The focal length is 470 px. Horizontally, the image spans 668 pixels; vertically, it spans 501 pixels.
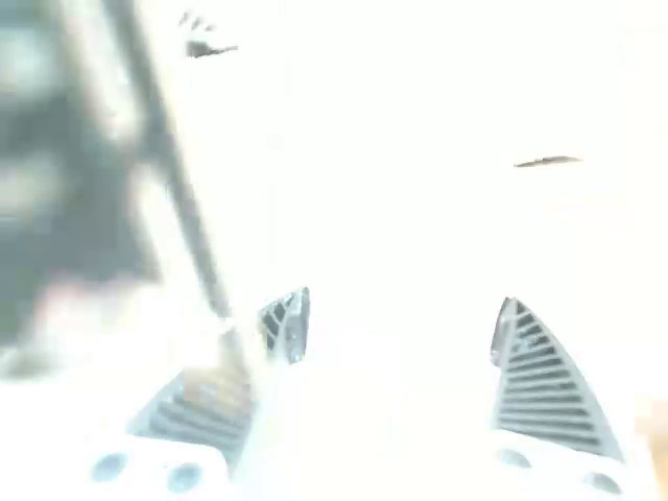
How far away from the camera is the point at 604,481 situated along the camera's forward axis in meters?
0.070

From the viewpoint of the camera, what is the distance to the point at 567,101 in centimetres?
17.9

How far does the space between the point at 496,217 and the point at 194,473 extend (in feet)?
0.474

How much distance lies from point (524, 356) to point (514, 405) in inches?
0.59

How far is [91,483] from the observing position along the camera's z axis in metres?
0.070

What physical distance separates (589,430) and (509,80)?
134mm

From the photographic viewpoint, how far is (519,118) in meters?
0.177

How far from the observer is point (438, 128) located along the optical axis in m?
0.176

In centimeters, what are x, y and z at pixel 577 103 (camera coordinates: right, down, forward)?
(8.9, -5.6, 18.0)

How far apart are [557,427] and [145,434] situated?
0.234 feet

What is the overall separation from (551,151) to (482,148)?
2.7cm

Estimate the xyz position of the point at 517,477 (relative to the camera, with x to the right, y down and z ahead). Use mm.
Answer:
(26, 35, 72)

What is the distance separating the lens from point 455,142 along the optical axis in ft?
0.581

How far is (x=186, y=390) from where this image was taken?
3.60 inches

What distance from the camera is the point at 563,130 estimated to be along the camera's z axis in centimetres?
17.9

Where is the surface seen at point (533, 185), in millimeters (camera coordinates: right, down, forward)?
(73, -25, 181)

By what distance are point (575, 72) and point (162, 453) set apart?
18.5 cm

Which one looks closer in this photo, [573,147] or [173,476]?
[173,476]

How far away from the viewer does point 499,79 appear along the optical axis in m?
0.175
